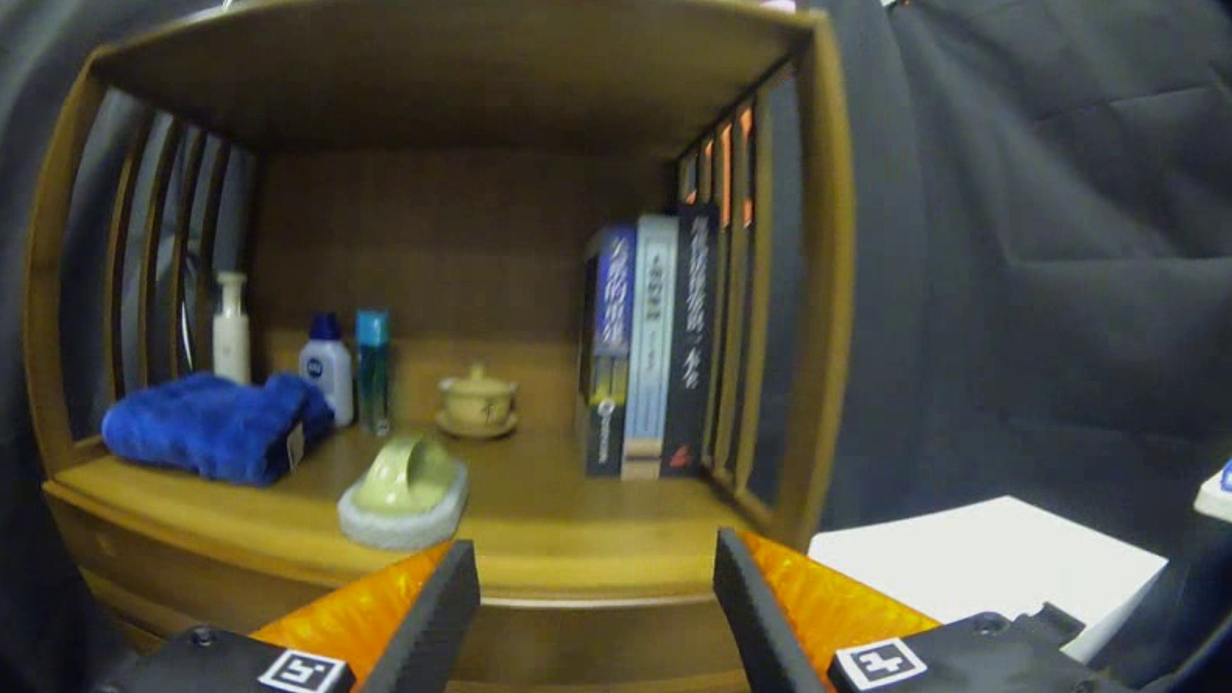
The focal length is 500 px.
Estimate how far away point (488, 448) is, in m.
0.50
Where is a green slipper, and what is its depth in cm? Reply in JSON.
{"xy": [404, 490], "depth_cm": 28.8}
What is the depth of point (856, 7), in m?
0.97
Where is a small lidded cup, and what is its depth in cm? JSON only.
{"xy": [479, 398], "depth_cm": 52.3}
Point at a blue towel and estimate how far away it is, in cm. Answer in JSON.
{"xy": [211, 423], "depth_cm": 30.1}
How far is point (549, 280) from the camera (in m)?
0.60
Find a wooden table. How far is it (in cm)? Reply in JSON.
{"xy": [554, 537], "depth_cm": 30.6}
